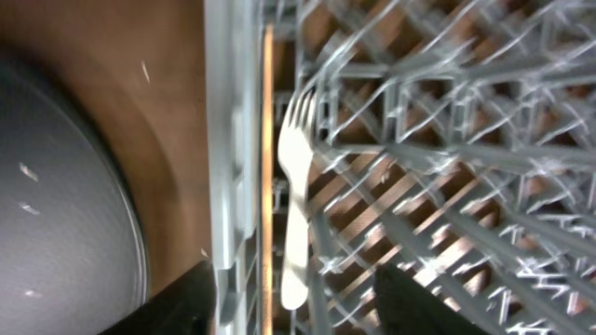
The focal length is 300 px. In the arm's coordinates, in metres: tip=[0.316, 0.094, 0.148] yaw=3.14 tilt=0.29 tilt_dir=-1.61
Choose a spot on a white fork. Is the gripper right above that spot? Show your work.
White fork: at (293, 186)
Spot straight below the gripper: (294, 193)
Error right in the picture: about -0.001 m
Error up in the picture: about 0.005 m
Picture right, in the arm's axes = (cos(yaw), sin(yaw)) = (cos(3.14), sin(3.14)) = (-1.000, 0.002)
Picture up, in the arm's axes = (-sin(yaw), cos(yaw)) = (-0.002, -1.000)
Move = error right * picture right + error up * picture up = -0.001 * (-1.000, 0.002) + 0.005 * (-0.002, -1.000) = (0.001, -0.005) m
New position = tip + move = (0.316, 0.094) + (0.001, -0.005) = (0.317, 0.089) m
Distance to move = sqrt(0.001^2 + (-0.005)^2) = 0.005 m
Lined up (within 0.02 m)? 0.005 < 0.02, so yes
